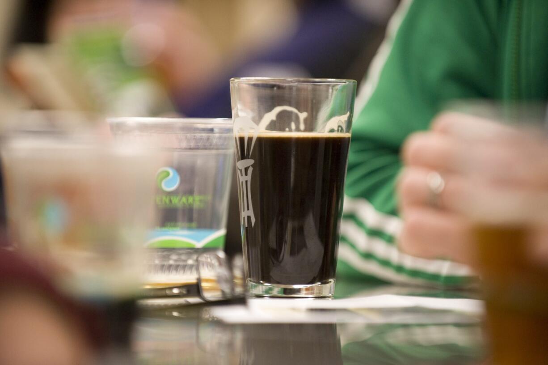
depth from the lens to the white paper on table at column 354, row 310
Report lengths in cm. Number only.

69.5

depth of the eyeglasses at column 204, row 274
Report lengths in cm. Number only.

74.8

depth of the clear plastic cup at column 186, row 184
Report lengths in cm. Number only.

74.9

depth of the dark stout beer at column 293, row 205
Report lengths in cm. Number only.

71.4

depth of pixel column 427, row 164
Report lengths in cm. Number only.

87.5

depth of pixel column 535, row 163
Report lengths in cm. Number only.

52.6

